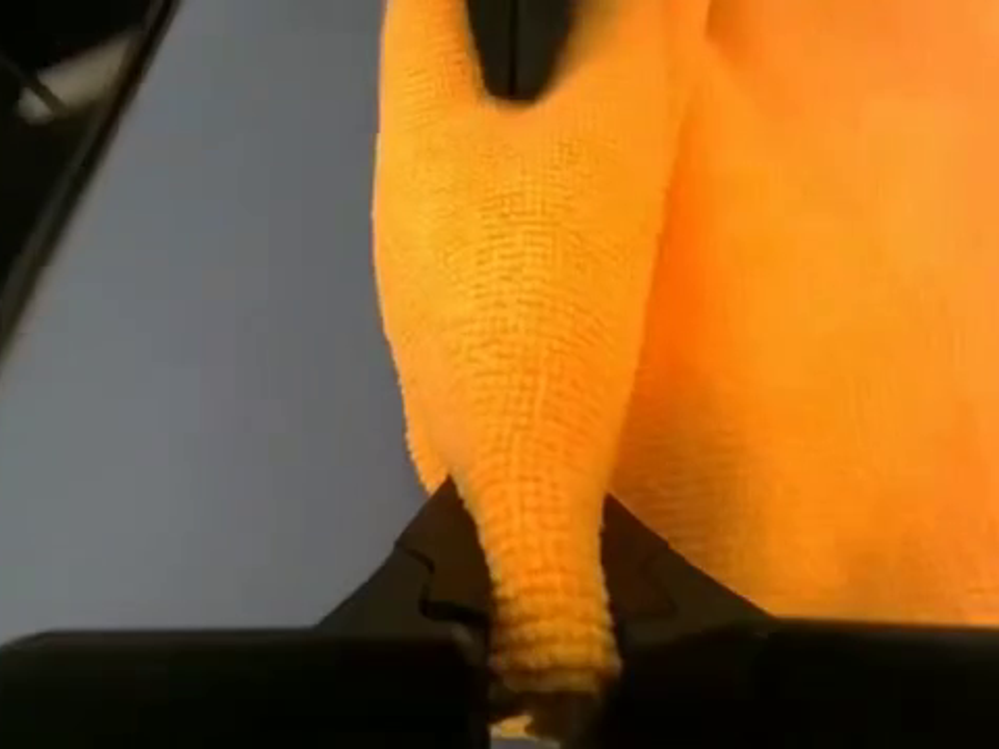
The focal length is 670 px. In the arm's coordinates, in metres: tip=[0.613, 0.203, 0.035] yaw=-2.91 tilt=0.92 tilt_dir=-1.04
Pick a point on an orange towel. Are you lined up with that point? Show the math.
Orange towel: pixel (737, 261)
Going straight down, the gripper lands at: (498, 490)
Gap right in the image ≈ 0.046 m
Gap up in the image ≈ 0.047 m
Image right, in the arm's axes = (cos(yaw), sin(yaw)) = (cos(-2.91), sin(-2.91)) = (-0.973, -0.230)
Image up, in the arm's axes = (-sin(yaw), cos(yaw)) = (0.230, -0.973)
Move = gap right · image right + gap up · image up = 0.046 · (-0.973, -0.230) + 0.047 · (0.230, -0.973) = (-0.034, -0.056) m
New position = tip + move = (0.613, 0.203) + (-0.034, -0.056) = (0.579, 0.147) m
Length of the move = √((-0.034)² + (-0.056)²) = 0.066 m
Lined up (within 0.02 m)? 0.066 ≥ 0.02, so no
